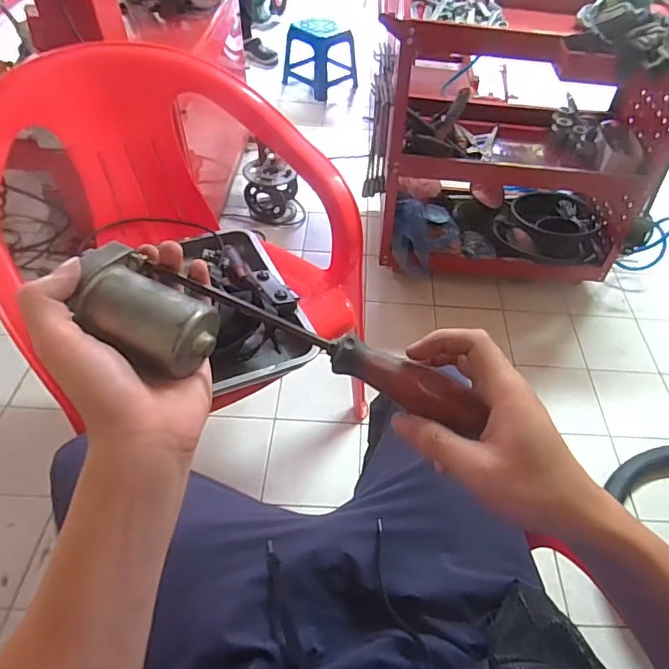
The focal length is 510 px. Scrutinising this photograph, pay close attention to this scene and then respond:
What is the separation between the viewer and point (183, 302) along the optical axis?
317 mm

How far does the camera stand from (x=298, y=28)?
1.982 metres

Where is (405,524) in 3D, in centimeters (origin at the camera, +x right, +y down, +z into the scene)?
(7.3, 19.2, 51.9)

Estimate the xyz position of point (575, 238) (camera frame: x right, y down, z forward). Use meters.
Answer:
(0.687, -0.272, 1.388)

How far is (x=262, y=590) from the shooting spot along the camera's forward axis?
0.475 m

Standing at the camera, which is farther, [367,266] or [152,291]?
[367,266]

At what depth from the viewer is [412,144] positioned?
3.889 feet

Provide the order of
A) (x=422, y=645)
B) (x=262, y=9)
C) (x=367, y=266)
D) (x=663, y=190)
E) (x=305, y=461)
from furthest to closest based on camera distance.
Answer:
(x=262, y=9) → (x=663, y=190) → (x=367, y=266) → (x=305, y=461) → (x=422, y=645)

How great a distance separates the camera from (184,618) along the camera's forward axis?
17.98 inches

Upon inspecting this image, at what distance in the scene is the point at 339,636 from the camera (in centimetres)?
47.6

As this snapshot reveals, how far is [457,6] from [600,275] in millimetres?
806

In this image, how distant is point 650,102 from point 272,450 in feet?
3.964

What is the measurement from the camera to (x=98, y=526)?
295mm

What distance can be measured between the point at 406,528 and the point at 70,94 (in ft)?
2.559

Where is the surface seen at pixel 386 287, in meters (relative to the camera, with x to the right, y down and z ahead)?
(0.153, -0.136, 1.462)

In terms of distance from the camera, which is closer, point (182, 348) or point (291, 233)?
point (182, 348)

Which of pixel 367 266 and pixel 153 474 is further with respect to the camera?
pixel 367 266

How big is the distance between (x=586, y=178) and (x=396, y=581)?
132.1cm

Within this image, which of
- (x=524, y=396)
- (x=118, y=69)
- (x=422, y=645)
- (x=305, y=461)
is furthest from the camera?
(x=305, y=461)

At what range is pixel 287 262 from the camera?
93.0 cm

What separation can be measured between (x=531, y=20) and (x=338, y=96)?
1086 millimetres

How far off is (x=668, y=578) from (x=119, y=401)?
326 mm

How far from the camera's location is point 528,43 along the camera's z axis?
3.194 feet
